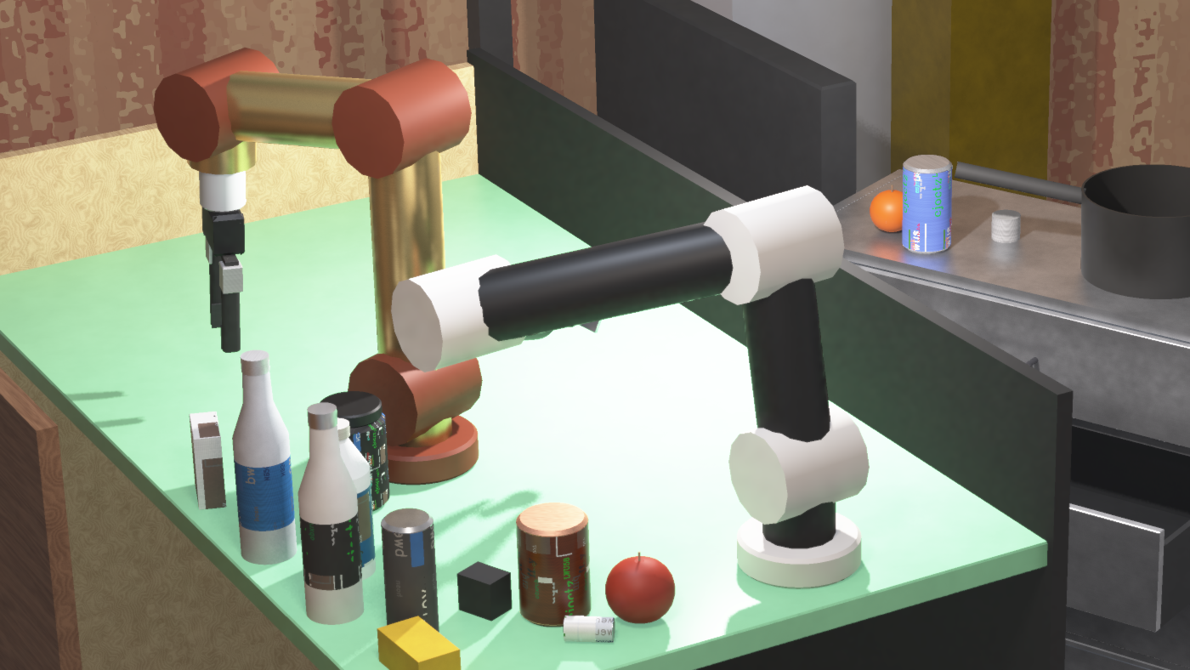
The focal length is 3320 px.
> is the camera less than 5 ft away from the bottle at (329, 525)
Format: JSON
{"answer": false}
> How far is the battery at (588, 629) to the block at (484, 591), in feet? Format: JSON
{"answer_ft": 0.4}
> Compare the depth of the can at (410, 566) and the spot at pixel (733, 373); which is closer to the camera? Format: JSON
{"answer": "can at (410, 566)"}
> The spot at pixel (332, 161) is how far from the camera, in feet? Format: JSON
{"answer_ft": 14.9}
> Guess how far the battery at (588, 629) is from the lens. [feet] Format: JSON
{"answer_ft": 11.0}
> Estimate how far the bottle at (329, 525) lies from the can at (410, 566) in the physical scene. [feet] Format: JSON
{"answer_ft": 0.3}
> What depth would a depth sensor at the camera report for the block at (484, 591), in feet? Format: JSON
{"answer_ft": 11.2}
